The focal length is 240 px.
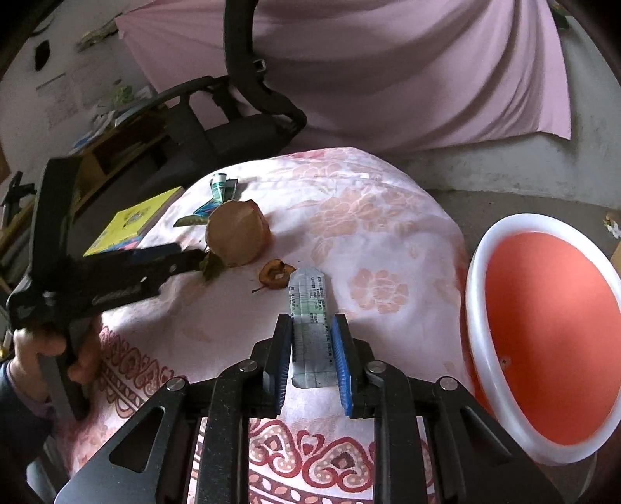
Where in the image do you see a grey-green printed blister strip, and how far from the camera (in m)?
[311,310], 0.131 m

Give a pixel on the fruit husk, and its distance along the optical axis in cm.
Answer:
(238, 237), 17.8 cm

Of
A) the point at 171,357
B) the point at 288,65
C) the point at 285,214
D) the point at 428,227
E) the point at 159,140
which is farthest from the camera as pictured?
the point at 159,140

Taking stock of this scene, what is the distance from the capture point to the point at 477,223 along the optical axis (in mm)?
838

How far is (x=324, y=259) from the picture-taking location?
0.557 feet

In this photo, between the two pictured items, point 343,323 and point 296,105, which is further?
point 296,105

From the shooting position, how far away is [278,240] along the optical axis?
202 mm

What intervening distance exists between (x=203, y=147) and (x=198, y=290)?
1.268ft

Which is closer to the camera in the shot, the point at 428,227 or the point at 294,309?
the point at 294,309

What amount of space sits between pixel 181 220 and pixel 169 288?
74 millimetres

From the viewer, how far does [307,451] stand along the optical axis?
0.268ft

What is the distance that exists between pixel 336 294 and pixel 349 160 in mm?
174

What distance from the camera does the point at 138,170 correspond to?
0.947m

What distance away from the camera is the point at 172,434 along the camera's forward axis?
0.142 feet

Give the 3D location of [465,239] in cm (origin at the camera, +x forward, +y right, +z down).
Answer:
(80.9, 63.8, -8.0)

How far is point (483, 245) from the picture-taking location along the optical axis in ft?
0.589

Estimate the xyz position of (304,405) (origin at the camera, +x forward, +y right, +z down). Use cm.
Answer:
(9.8, -0.1, 7.0)

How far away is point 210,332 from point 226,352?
0.072 feet

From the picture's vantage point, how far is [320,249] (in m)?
0.178
